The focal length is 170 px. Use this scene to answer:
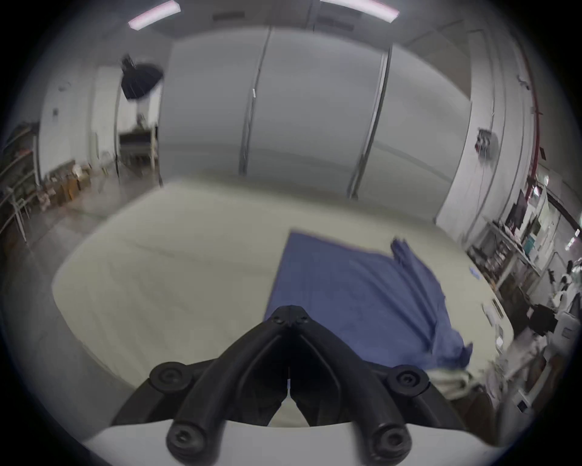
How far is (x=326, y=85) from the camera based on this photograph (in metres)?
1.024

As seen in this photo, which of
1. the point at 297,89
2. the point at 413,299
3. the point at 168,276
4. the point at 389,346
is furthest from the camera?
the point at 297,89

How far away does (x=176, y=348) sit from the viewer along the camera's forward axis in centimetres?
22.2

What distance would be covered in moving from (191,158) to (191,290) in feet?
4.884

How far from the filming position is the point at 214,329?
0.280m

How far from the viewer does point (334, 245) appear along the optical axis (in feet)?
1.924

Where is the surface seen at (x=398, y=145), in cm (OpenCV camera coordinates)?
(97.1, -79.2, 122.4)

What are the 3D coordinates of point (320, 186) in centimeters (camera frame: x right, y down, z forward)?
(26.3, -42.2, 149.6)

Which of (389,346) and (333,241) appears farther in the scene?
(333,241)

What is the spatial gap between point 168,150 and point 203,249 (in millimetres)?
1537

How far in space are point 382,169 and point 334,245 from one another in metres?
1.206

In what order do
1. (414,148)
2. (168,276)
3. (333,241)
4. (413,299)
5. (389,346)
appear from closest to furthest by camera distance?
(389,346) → (168,276) → (413,299) → (333,241) → (414,148)

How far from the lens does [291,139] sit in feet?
4.206

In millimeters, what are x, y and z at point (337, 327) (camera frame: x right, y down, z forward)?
(102, 206, 333)

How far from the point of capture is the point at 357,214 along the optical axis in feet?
2.872

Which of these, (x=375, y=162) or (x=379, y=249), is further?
(x=375, y=162)

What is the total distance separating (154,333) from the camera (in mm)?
225

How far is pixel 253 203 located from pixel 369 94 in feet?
4.403

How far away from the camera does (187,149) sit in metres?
1.294

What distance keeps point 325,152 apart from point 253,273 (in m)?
1.263

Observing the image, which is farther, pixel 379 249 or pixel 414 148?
pixel 414 148

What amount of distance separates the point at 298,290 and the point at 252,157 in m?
1.294

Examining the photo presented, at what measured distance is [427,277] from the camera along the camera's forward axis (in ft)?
1.733
